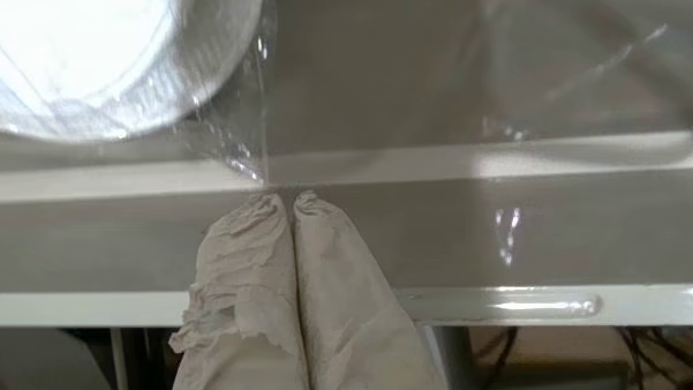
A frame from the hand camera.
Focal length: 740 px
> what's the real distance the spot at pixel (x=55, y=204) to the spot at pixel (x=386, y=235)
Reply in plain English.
Straight line: 13.9 cm.
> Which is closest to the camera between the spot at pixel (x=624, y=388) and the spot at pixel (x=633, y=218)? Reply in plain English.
The spot at pixel (x=633, y=218), it seems.
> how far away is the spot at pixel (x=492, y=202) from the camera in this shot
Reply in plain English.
Depth: 27.0 cm.
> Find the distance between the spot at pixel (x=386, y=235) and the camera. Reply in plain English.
Somewhere near 26.2 cm.
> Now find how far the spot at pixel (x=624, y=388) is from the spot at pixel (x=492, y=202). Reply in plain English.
roughly 90.7 cm
